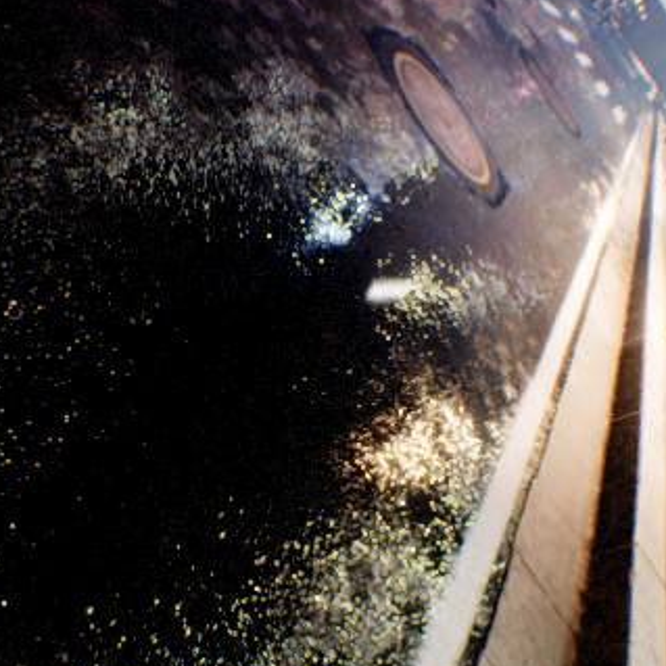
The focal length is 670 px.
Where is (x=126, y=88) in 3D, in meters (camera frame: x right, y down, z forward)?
(-0.64, -0.74, 2.02)

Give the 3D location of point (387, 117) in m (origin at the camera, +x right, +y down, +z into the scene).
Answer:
(0.25, -1.16, 3.92)

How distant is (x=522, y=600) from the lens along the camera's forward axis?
2.37 metres

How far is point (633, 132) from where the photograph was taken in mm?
19582

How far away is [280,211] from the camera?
95.0 inches

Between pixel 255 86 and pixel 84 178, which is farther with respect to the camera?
pixel 255 86

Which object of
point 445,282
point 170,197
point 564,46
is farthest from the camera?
point 564,46

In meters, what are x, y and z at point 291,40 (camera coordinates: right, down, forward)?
(-0.23, -1.38, 3.34)

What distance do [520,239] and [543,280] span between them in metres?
0.32

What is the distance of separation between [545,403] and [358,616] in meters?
2.20

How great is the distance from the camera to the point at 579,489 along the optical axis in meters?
3.33

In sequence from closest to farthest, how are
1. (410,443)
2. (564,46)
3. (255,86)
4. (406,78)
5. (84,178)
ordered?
(84,178)
(410,443)
(255,86)
(406,78)
(564,46)

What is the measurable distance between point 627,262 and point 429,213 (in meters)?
4.88

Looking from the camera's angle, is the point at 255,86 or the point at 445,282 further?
the point at 445,282

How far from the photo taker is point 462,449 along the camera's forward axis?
8.57ft

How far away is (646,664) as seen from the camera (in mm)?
2378

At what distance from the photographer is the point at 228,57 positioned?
2.70 meters

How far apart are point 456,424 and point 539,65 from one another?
30.9 ft

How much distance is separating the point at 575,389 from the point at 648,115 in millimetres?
31757

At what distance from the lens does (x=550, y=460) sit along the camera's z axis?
3.24 m

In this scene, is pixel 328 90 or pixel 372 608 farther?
pixel 328 90

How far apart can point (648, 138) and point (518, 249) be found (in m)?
20.7

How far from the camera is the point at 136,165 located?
6.14 feet
